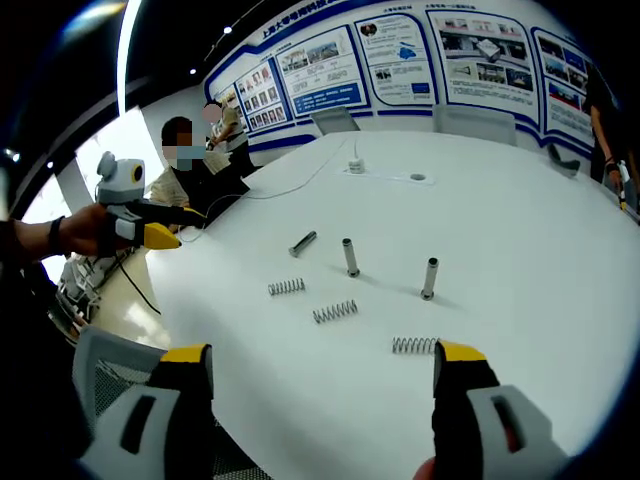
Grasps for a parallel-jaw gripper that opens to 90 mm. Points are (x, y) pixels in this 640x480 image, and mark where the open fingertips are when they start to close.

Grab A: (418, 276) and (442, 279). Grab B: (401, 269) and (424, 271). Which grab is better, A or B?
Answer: A

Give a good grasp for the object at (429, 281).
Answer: [[416, 277], [443, 282]]

